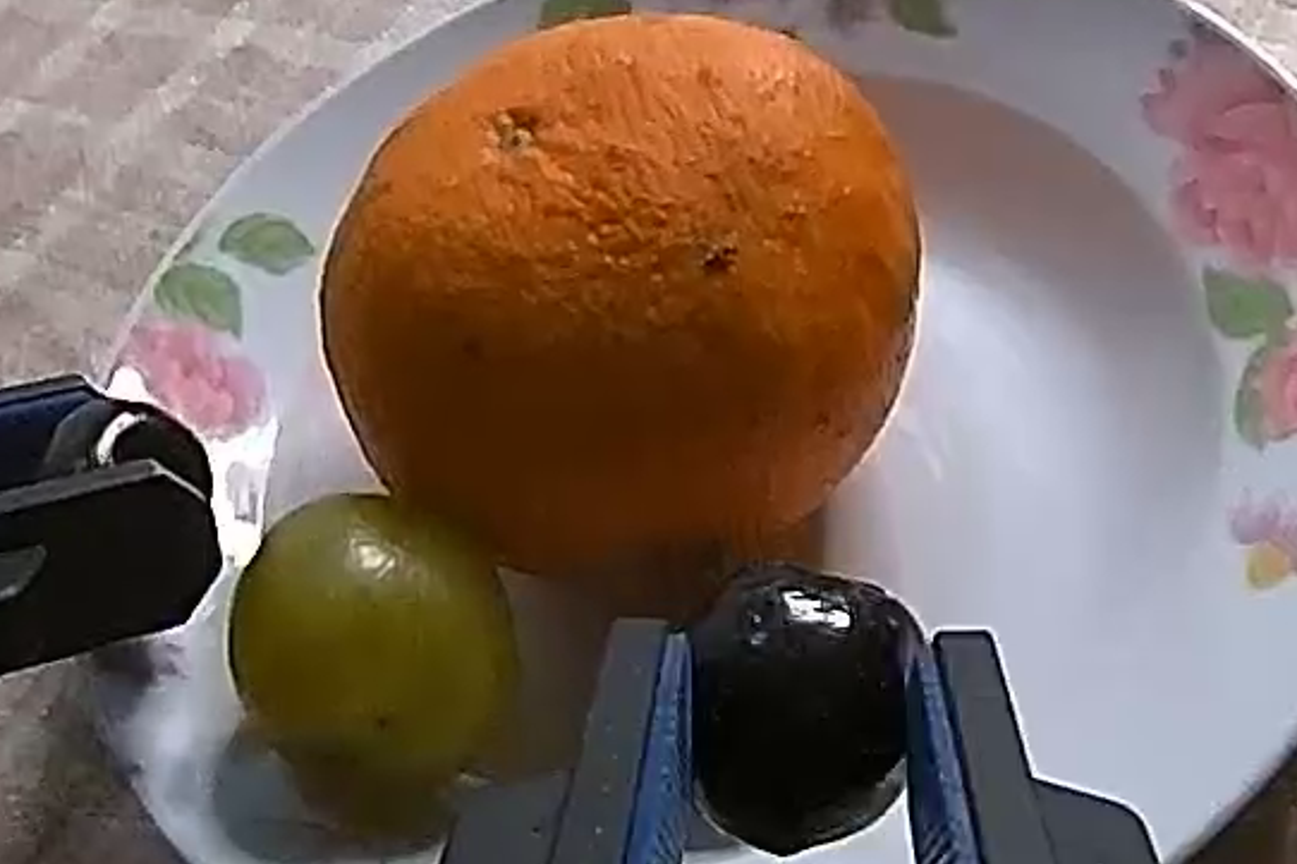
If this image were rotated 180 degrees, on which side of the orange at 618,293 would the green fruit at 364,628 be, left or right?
Right
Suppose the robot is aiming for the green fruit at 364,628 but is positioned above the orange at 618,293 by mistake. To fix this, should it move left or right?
Left
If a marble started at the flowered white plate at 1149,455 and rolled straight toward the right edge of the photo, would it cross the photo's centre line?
No
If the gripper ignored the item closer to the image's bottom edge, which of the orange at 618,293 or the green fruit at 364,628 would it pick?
The orange
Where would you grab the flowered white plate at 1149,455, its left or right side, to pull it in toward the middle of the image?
Left
